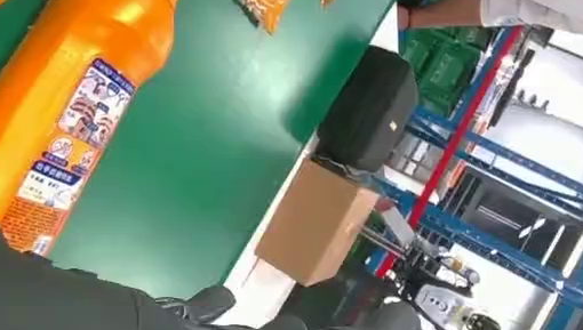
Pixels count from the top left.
Question: Estimate the distance from the camera to the cardboard box seen at (311,222). Use millimeters. Return JSON.
Answer: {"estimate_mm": 910}

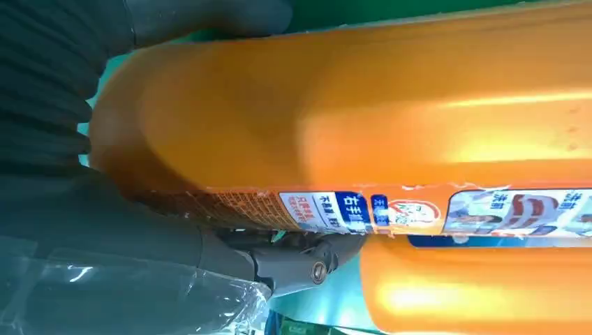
Question: Estimate the distance from the camera to the spot at (235,107). Use millimeters. Return JSON.
Answer: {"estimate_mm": 87}

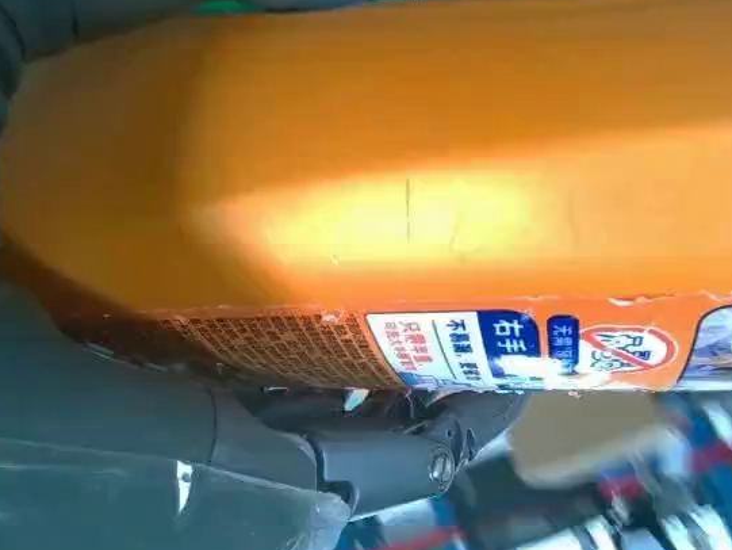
Question: Estimate the distance from the camera to the spot at (535,426). Use millimeters. Return JSON.
Answer: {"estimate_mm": 820}

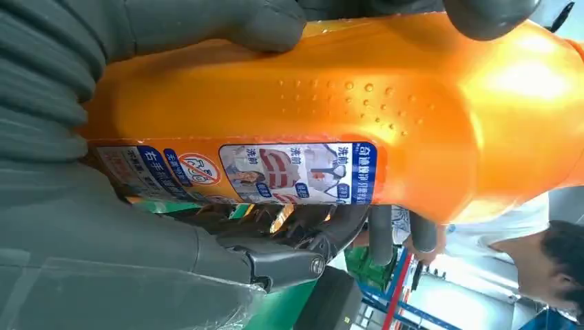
Question: Estimate the distance from the camera to the spot at (396,48). Use millimeters. Return JSON.
Answer: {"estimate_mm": 94}

